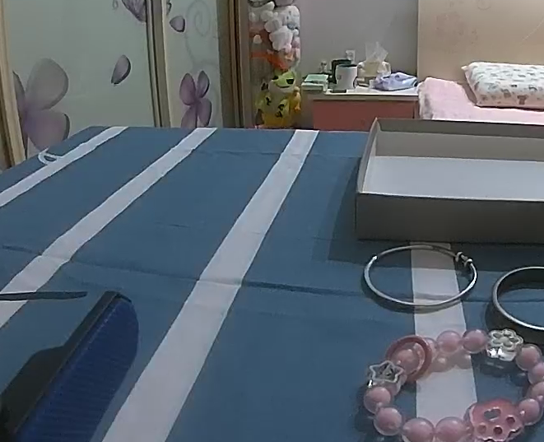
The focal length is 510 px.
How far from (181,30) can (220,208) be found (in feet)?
5.07

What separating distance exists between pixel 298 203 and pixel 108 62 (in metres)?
1.15

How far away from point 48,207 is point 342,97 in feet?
5.82

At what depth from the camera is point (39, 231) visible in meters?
0.39

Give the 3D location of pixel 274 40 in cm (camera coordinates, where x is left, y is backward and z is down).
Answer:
(0.2, -214.1, -79.1)

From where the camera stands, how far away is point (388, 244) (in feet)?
1.13

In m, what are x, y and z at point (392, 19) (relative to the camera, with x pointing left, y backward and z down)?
(-0.554, -2.188, -0.942)

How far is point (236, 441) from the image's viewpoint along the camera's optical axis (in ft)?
0.66

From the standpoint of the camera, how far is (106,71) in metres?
1.36

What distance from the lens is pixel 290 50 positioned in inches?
85.68

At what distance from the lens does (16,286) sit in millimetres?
313

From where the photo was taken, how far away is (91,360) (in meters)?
0.09

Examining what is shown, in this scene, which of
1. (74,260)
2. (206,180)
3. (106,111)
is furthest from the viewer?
(106,111)

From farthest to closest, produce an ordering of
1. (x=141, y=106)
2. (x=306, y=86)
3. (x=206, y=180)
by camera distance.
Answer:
(x=306, y=86) > (x=141, y=106) > (x=206, y=180)

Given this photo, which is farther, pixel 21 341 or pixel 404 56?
pixel 404 56

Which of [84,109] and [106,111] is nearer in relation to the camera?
[84,109]

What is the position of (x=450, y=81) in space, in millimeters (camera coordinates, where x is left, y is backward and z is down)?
(-823, -2179, -640)

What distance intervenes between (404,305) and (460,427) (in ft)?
0.33

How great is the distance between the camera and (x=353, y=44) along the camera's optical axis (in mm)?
2280

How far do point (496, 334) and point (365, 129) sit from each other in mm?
1940

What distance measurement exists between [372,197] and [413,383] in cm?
14.5

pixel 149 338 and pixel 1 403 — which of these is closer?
pixel 1 403

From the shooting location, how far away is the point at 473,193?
40.9cm
